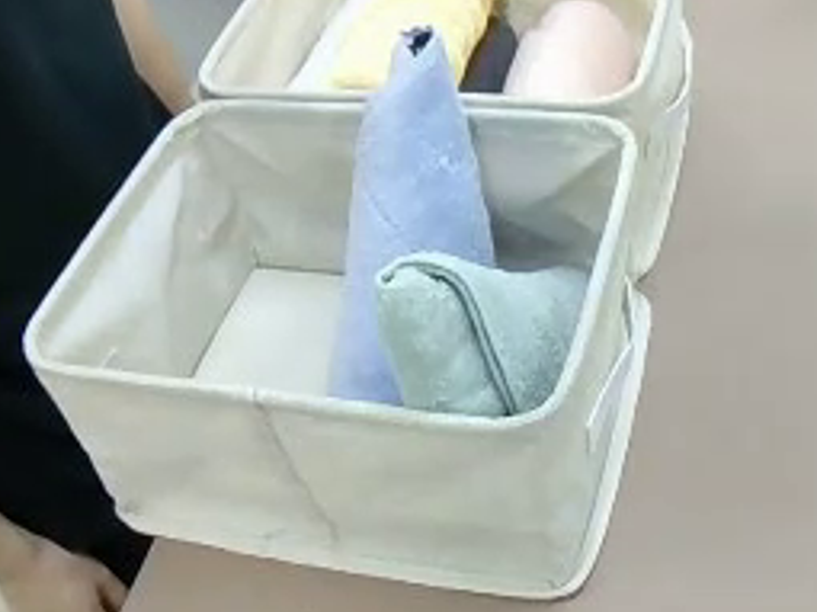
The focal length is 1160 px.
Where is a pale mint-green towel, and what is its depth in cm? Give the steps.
Pixel: (475, 338)
Edges: (467, 415), (485, 266)
Span in pixels = √((485 − 467)² + (415 − 266)²) = 150 px
Physical span ≈ 6.6 cm
Distance = focal length × physical span ÷ span in pixels = 1160 × 6.6 ÷ 150 = 51.0 cm
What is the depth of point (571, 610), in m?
0.574
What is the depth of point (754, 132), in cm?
81.6
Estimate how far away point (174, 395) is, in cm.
51.2
